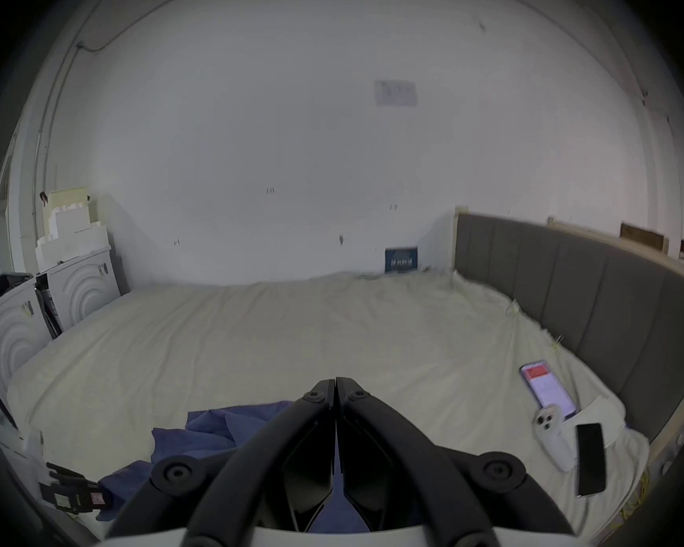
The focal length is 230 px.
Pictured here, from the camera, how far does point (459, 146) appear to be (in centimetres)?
97.7

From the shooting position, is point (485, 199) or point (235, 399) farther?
point (485, 199)

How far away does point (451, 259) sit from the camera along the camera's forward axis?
111.5 centimetres

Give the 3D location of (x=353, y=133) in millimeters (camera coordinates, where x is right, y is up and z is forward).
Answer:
(59, 690, 970)

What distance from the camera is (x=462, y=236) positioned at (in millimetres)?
948

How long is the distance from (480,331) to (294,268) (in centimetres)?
91.2

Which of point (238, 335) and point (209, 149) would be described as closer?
point (238, 335)

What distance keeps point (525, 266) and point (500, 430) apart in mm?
491

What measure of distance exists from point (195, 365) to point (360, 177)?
3.341 ft

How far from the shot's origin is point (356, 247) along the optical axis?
1.14 meters

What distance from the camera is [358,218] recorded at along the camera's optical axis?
3.591 feet

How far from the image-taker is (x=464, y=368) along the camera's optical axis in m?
0.41

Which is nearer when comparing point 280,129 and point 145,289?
point 280,129

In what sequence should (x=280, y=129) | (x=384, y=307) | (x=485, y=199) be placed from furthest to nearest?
(x=485, y=199)
(x=280, y=129)
(x=384, y=307)

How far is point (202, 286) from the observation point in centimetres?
112.1

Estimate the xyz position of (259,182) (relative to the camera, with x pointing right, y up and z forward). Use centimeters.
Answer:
(-41.3, 46.2, 103.2)

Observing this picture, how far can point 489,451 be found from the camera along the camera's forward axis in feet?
0.74

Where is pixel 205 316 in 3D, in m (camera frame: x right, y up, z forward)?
(-0.505, -0.156, 0.722)

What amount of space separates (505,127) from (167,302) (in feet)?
6.84

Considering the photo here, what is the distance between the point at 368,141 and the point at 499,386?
1099mm

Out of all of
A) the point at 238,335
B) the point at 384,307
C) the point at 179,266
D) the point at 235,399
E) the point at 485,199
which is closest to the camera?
the point at 235,399

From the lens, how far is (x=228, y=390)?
399 millimetres

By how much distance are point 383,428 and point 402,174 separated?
3.770ft
